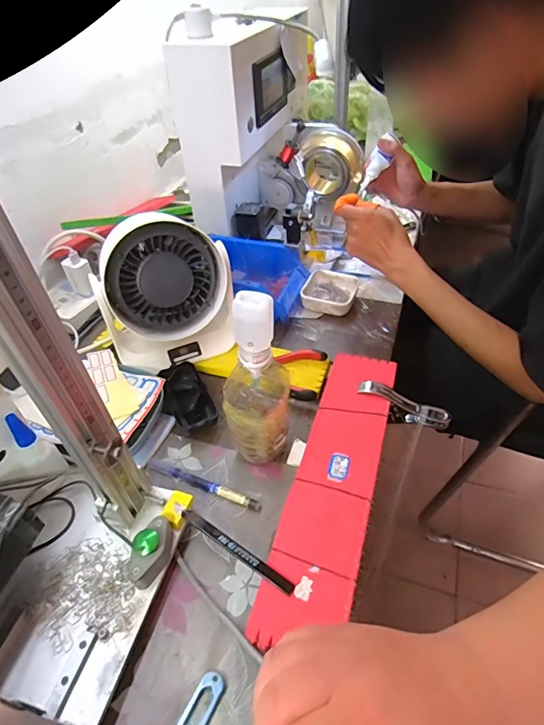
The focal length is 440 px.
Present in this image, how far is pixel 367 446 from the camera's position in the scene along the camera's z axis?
0.489m

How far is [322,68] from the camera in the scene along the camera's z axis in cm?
53.6

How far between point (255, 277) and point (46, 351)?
0.454m

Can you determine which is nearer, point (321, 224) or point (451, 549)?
point (321, 224)

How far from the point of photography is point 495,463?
1.168 meters

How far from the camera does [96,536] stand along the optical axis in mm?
439

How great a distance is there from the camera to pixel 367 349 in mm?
621

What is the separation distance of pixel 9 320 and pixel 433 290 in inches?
20.49

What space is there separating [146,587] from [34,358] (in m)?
0.241

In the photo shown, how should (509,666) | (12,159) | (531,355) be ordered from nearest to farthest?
(509,666)
(531,355)
(12,159)

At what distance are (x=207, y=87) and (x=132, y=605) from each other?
62.4 centimetres

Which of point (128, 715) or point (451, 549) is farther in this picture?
point (451, 549)

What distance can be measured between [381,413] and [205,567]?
255 mm

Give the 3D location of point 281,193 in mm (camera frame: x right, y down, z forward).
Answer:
(18, -308, 789)

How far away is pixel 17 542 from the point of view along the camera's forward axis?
1.158ft

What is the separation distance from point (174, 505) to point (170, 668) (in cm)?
13.4

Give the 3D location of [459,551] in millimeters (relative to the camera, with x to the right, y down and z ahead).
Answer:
(446, 450, 1058)

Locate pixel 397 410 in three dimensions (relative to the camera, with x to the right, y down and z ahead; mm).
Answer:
(156, 59, 544)

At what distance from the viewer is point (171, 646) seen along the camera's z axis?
0.387 m

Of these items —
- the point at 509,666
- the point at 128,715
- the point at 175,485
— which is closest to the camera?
the point at 509,666

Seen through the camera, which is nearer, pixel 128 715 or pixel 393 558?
pixel 128 715

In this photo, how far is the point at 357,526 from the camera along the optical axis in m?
0.431

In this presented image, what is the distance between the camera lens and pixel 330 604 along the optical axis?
1.256ft
